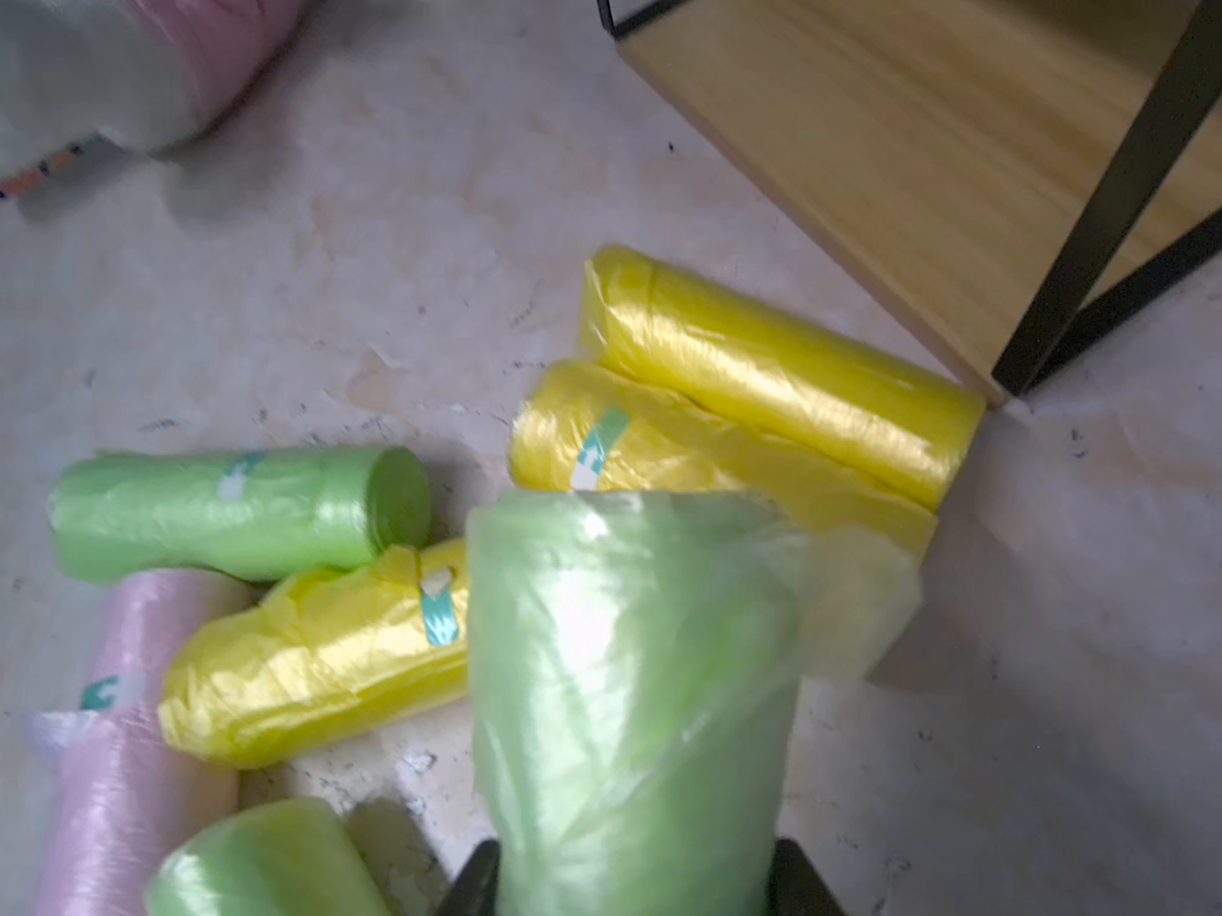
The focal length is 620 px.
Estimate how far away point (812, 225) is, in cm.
27.9
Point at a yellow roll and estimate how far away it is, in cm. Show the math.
Pixel: (674, 331)
Endpoints: (583, 288), (964, 455)
Size in the image = sqrt((964 - 583)^2 + (455 - 288)^2) = 416 px
Actual size: about 13.8 cm
Depth = focal length * actual size / size in the image = 620 * 13.8 / 416 = 20.6 cm
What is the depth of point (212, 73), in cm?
36.5
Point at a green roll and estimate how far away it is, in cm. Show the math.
Pixel: (252, 514)
Endpoints: (51, 520), (430, 512)
Size in the image = sqrt((430 - 51)^2 + (520 - 512)^2) = 379 px
Actual size: about 14.3 cm
Depth = focal length * actual size / size in the image = 620 * 14.3 / 379 = 23.4 cm
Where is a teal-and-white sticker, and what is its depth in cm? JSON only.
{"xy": [435, 587], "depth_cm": 19.3}
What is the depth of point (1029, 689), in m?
0.20
